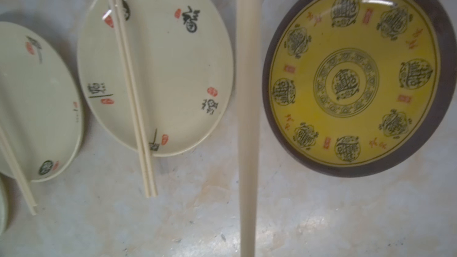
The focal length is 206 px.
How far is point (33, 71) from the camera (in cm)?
21.6
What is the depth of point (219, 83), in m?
0.194
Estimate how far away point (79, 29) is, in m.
0.207
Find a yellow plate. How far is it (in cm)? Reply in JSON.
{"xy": [447, 55], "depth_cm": 15.8}
